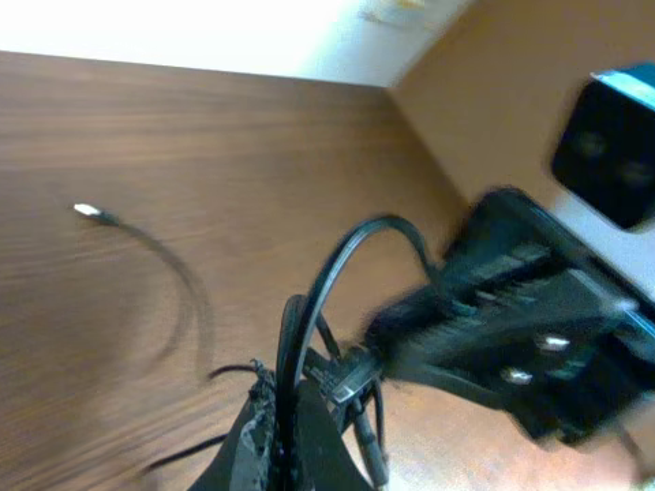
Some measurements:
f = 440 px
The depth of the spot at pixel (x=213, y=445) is 344 millimetres.
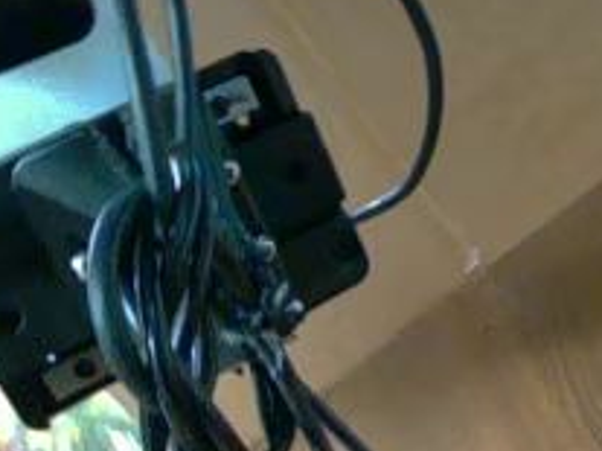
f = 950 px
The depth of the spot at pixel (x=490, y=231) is 1006 millimetres.
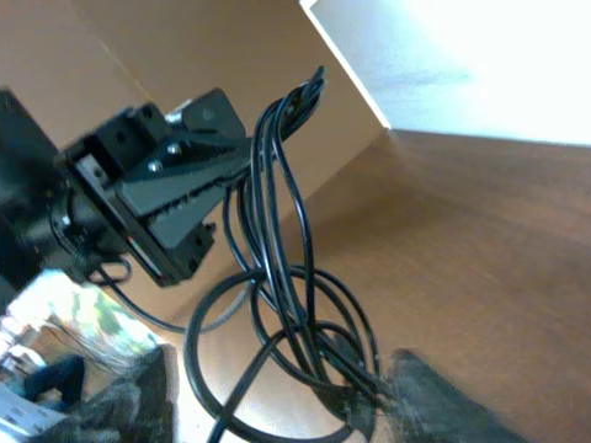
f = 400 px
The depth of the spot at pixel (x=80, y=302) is 2443 millimetres.
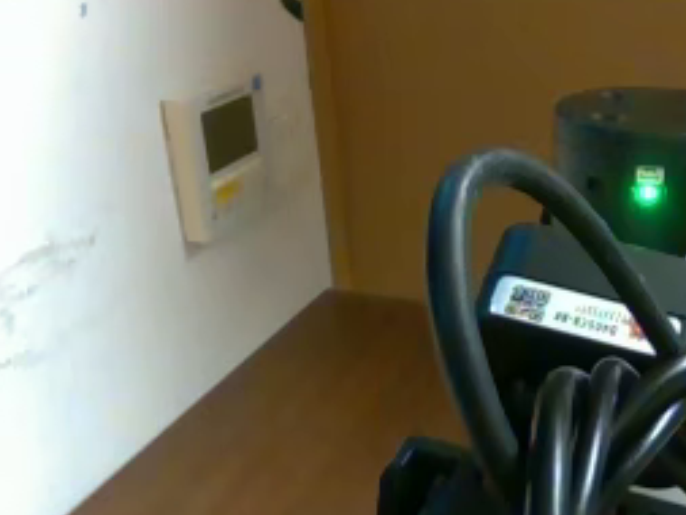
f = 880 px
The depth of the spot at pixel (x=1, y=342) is 624 millimetres.
